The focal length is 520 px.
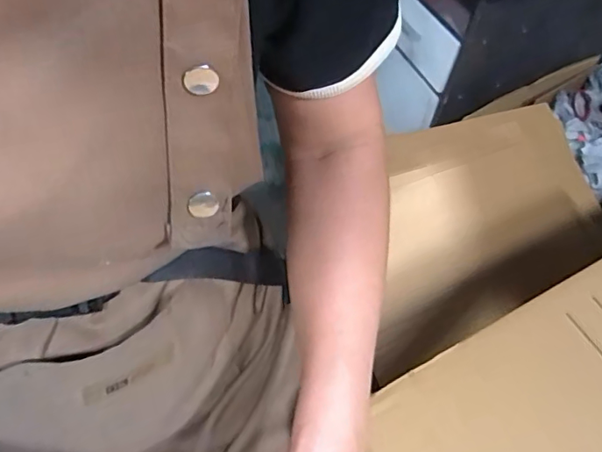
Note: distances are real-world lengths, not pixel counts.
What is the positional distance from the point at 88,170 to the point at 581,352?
43.0 centimetres

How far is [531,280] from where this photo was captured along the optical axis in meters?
0.872

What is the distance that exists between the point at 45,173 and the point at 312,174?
0.618ft

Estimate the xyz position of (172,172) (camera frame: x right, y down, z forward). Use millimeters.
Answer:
(-58, -26, 240)

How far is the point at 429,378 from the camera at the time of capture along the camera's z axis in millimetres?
435

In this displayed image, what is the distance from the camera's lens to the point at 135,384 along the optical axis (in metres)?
0.373

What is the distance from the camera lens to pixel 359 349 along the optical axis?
1.089 ft

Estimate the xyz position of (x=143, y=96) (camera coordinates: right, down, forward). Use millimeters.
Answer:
(-64, -54, 212)

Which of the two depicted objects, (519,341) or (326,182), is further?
(519,341)

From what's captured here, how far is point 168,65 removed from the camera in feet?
0.679

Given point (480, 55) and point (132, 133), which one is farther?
point (480, 55)

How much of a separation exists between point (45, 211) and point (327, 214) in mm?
185

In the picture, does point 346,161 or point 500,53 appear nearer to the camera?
point 346,161

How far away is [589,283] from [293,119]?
1.114 feet

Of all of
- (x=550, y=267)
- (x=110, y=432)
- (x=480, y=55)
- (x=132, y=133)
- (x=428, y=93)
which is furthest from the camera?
(x=428, y=93)

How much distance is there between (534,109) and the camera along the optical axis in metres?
1.095

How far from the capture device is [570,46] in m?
1.138

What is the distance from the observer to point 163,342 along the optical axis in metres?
0.374

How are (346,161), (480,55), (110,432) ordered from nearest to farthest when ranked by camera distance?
(346,161) → (110,432) → (480,55)

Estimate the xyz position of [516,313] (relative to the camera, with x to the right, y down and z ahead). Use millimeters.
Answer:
(194, 76, 482)

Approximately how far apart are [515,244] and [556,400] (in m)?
0.533

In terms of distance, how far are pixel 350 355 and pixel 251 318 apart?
157 millimetres

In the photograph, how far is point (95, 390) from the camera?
355mm
